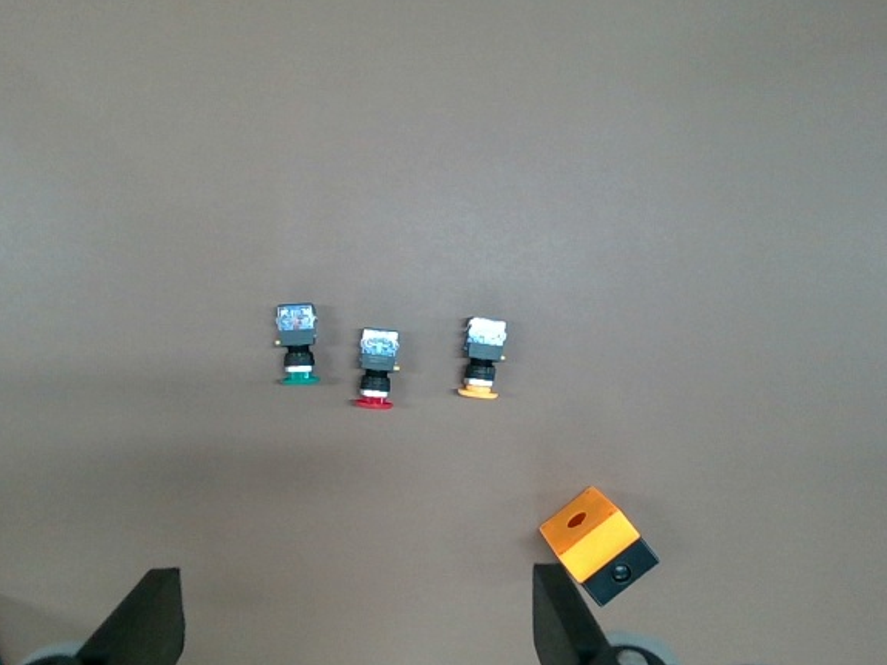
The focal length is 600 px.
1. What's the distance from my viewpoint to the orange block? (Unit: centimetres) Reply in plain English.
Maybe 54.7cm.
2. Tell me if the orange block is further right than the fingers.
Yep
